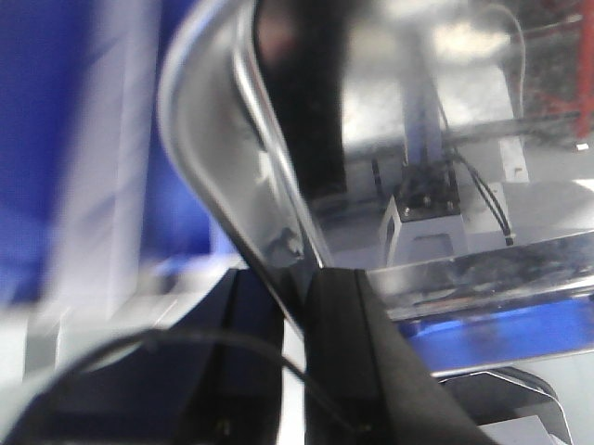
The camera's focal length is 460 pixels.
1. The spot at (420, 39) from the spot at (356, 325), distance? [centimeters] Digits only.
9.8
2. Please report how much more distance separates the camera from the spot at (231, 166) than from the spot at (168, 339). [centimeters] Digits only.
3.7
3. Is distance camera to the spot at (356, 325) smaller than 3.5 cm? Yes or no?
no
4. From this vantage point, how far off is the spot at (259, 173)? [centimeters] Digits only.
13.2
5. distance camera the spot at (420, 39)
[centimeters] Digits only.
14.4
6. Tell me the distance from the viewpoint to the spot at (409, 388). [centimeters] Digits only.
7.0
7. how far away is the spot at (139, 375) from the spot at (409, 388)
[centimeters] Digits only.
4.0
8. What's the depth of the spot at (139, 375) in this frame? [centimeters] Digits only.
6.5
